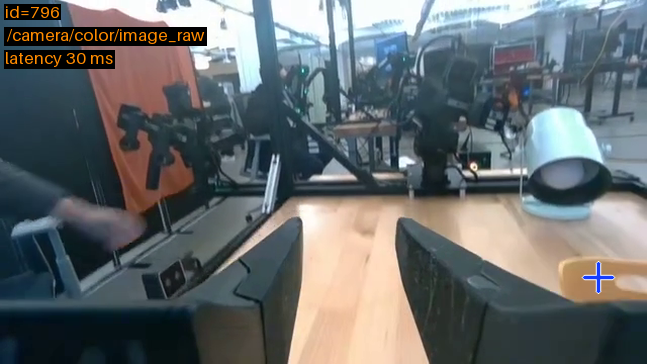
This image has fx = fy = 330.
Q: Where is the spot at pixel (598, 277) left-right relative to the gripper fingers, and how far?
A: Right: 24.3 cm.
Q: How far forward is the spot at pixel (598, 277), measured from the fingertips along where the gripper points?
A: 15.2 cm.
